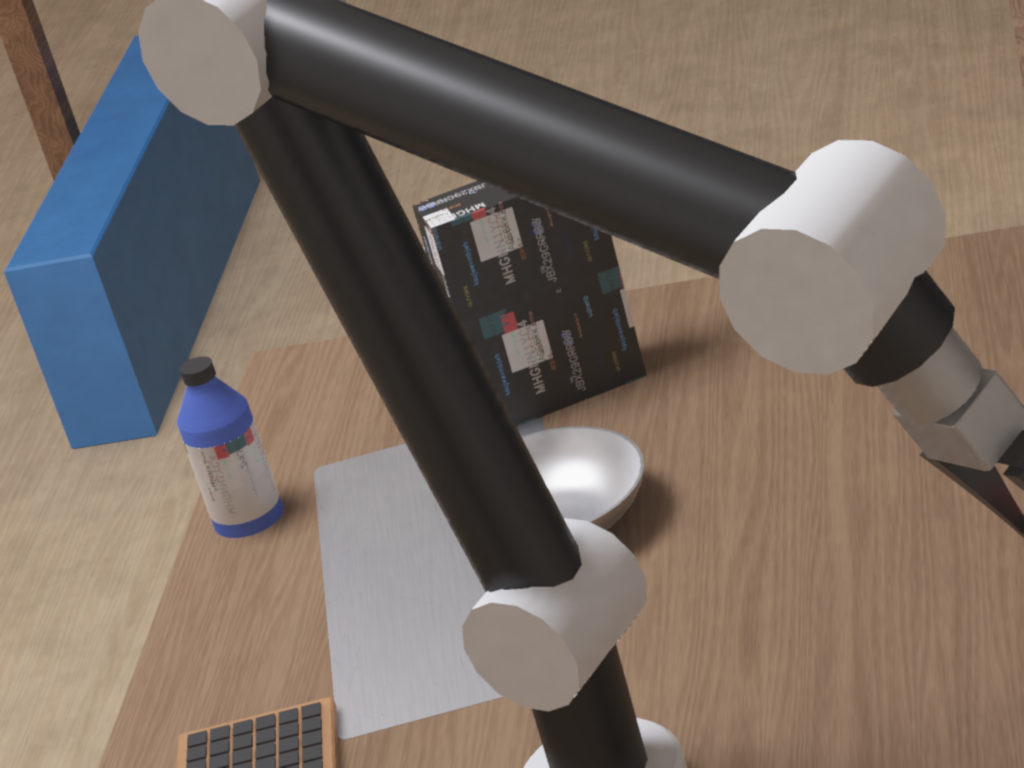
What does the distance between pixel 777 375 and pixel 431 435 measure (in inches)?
27.90

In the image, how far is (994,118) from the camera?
4.164 meters

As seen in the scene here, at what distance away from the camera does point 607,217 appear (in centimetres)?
152.7

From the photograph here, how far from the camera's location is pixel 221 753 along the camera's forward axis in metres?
2.092

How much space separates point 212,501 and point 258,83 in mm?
800

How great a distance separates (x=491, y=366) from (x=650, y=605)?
13.94 inches

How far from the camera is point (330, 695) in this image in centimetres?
215.3

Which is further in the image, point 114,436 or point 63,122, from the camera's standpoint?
point 63,122

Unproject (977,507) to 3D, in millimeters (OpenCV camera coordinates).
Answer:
(381, 101, 2159)

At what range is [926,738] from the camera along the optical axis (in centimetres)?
192.3

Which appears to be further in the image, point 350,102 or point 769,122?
point 769,122

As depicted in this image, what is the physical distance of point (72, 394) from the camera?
3.906 meters

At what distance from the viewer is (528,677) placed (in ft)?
6.023

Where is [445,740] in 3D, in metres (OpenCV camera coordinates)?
(-0.052, 0.279, 2.063)

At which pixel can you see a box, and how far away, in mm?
(532, 297), 2400 mm

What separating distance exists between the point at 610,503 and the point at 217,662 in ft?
1.195

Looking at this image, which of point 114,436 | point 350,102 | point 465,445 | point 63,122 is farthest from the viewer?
point 63,122

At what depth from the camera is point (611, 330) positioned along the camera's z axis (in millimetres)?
2440
